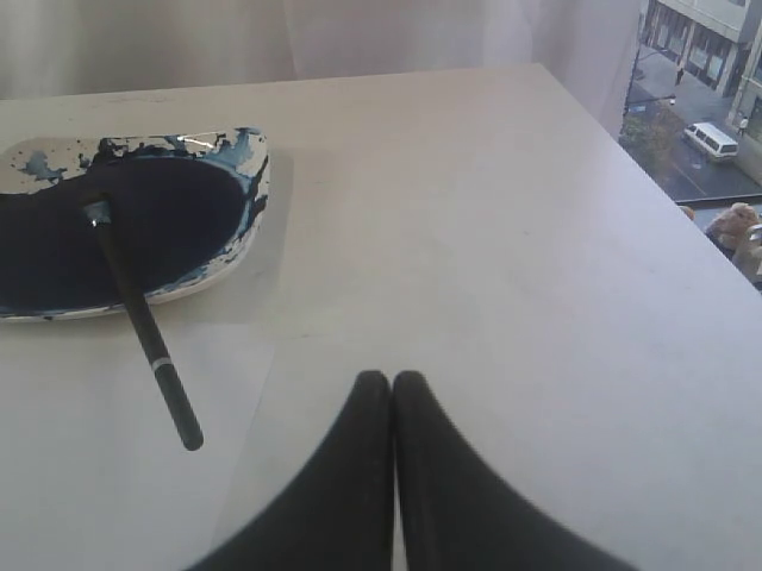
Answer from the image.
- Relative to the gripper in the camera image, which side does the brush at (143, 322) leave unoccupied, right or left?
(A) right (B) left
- A
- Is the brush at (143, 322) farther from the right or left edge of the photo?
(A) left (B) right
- B
